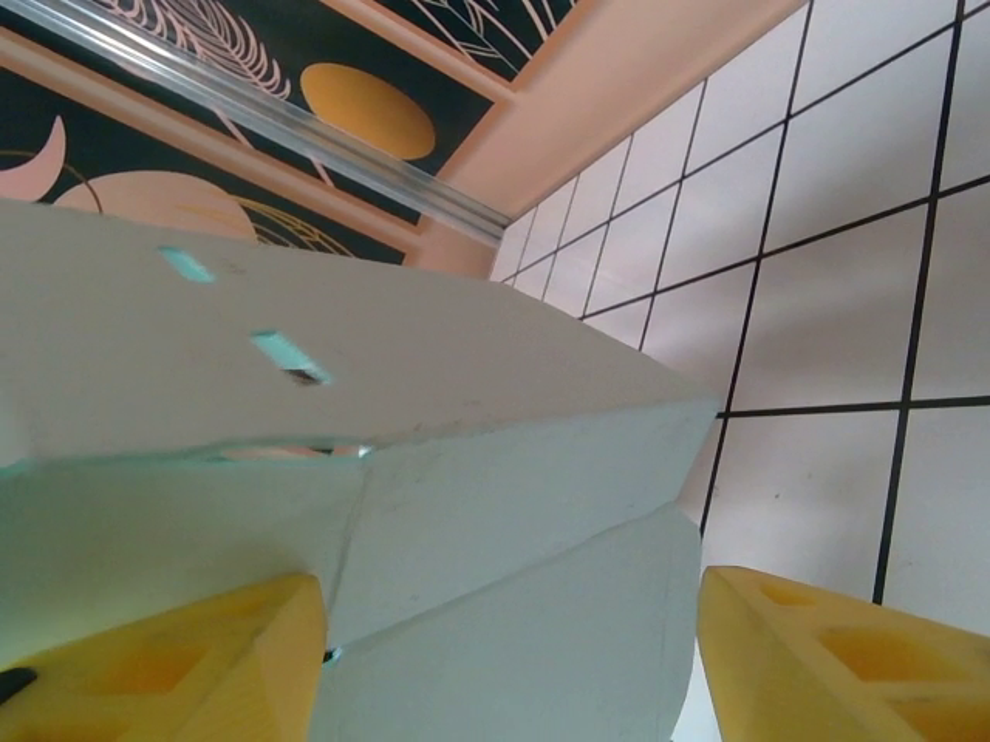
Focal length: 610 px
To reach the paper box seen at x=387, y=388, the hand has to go left.
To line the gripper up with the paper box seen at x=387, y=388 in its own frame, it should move 2.1 cm to the left and 2.2 cm up.
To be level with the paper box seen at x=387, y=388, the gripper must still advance 2.8 cm.
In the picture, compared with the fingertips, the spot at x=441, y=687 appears lower.
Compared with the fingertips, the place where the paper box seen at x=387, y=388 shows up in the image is higher.
